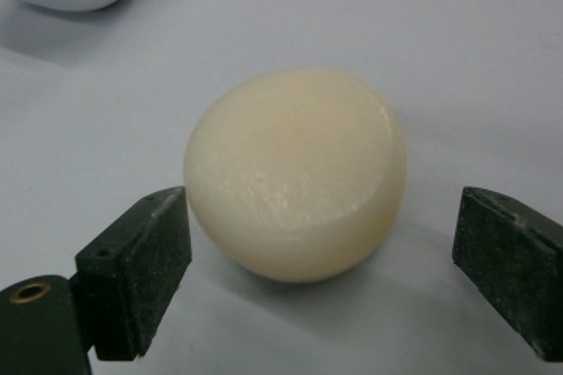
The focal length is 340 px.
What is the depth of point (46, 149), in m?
0.16
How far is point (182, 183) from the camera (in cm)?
13.6
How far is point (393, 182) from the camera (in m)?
0.09
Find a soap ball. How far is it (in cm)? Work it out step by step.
Position in the image: (294, 164)
Edges: (222, 248), (376, 94)
Span in the image = sqrt((376 - 222)^2 + (248 - 94)^2) = 218 px
Real span: about 6.1 cm
Depth = focal length * real span / span in the image = 340 * 6.1 / 218 = 9.5 cm
